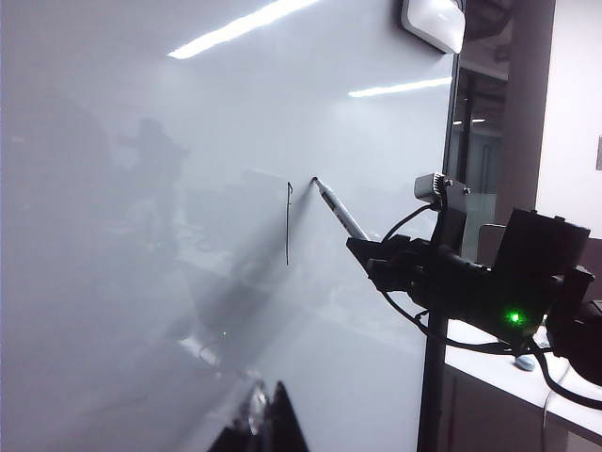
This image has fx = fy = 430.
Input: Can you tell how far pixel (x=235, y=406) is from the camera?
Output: 49.4 cm
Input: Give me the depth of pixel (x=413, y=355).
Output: 71.4 cm
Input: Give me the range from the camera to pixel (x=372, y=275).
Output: 41.2 cm
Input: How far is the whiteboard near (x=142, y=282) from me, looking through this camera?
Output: 40.7 cm
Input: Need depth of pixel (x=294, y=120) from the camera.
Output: 51.4 cm
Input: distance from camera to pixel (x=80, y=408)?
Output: 38.6 cm
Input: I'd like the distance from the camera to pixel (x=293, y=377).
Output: 55.2 cm
